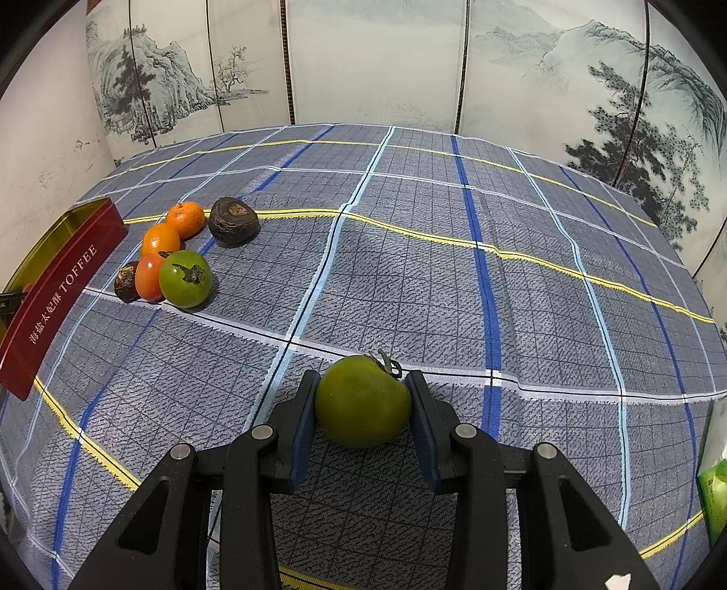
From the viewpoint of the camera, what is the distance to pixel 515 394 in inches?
4.60

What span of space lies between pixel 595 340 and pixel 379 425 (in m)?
0.155

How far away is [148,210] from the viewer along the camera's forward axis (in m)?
0.257

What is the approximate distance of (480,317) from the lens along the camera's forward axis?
14.8 cm

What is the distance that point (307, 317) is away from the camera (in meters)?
0.152

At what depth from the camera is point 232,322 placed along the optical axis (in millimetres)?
150

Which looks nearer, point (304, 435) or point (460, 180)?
point (304, 435)

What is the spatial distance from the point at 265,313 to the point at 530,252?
0.198m

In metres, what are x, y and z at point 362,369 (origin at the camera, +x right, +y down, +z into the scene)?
(0.001, 0.022, 0.098)

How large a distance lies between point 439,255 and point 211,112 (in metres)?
1.266

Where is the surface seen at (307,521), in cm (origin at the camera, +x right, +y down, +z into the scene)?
(-2.2, 8.6, 8.6)

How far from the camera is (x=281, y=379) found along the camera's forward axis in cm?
12.8

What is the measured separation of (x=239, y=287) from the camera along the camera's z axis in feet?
0.549

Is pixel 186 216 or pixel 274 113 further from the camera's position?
pixel 274 113

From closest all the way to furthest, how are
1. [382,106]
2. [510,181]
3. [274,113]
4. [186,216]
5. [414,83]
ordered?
[186,216]
[510,181]
[414,83]
[382,106]
[274,113]

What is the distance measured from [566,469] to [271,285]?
0.173m

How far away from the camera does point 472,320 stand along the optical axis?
0.147 meters
